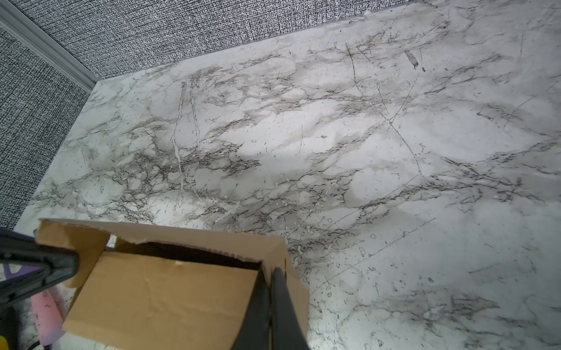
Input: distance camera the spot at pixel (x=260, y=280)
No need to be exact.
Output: Roughly 8 centimetres.
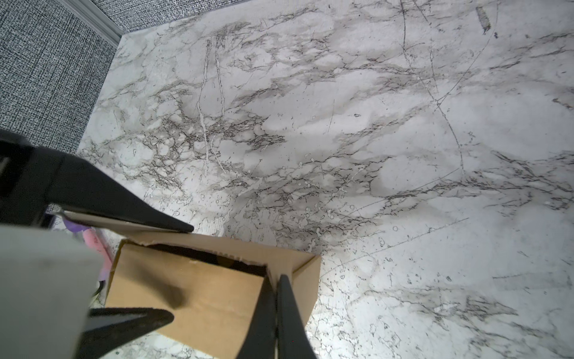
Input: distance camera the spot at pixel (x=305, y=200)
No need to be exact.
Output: Roughly 29 centimetres.
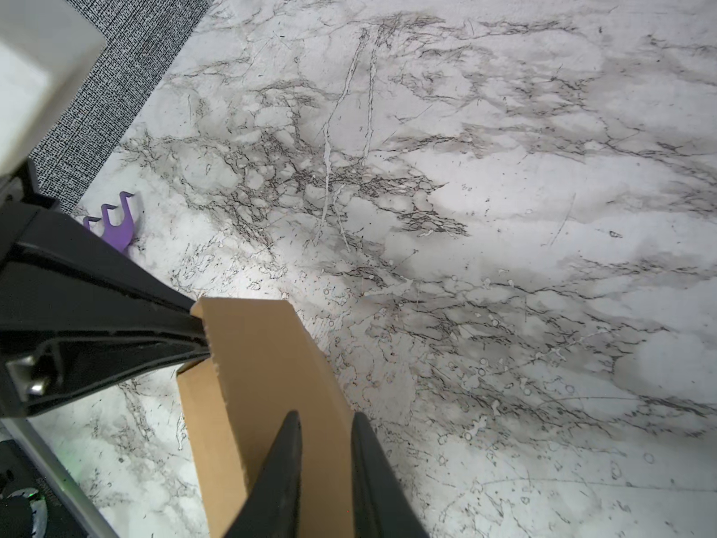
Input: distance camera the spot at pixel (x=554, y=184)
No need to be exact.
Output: Roughly 30 centimetres.
